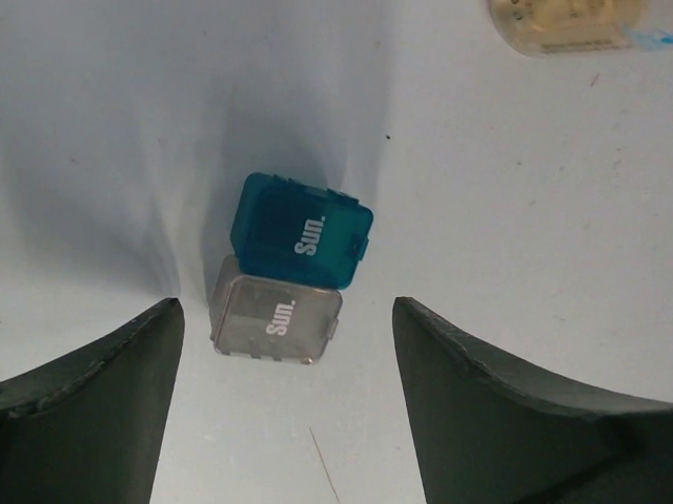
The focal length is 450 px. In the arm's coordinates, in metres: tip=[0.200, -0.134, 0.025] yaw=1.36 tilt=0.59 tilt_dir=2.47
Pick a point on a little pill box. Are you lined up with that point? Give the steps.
Little pill box: at (273, 315)
Going straight down, the gripper lands at: (286, 310)
Error right in the image ~ -0.005 m
Error up in the image ~ 0.001 m
Image right, in the arm's axes = (cos(yaw), sin(yaw)) = (cos(1.36), sin(1.36)) = (0.209, 0.978)
Image up, in the arm's axes = (-sin(yaw), cos(yaw)) = (-0.978, 0.209)
Move = error right * image right + error up * image up = -0.005 * (0.209, 0.978) + 0.001 * (-0.978, 0.209) = (-0.002, -0.005) m
New position = tip + move = (0.200, -0.134) + (-0.002, -0.005) = (0.198, -0.139) m
Distance to move = sqrt((-0.002)**2 + (-0.005)**2) = 0.005 m
Lined up (within 0.02 m)? 0.005 < 0.02, so yes
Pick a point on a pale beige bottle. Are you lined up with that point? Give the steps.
Pale beige bottle: at (546, 26)
Going straight down, the gripper lands at: (286, 310)
Error right in the image ~ 0.081 m
Error up in the image ~ 0.086 m
Image right, in the arm's axes = (cos(yaw), sin(yaw)) = (cos(1.36), sin(1.36)) = (0.209, 0.978)
Image up, in the arm's axes = (-sin(yaw), cos(yaw)) = (-0.978, 0.209)
Move = error right * image right + error up * image up = 0.081 * (0.209, 0.978) + 0.086 * (-0.978, 0.209) = (-0.067, 0.097) m
New position = tip + move = (0.200, -0.134) + (-0.067, 0.097) = (0.133, -0.037) m
Distance to move = sqrt((-0.067)**2 + 0.097**2) = 0.118 m
Lined up (within 0.02 m)? 0.118 >= 0.02, so no
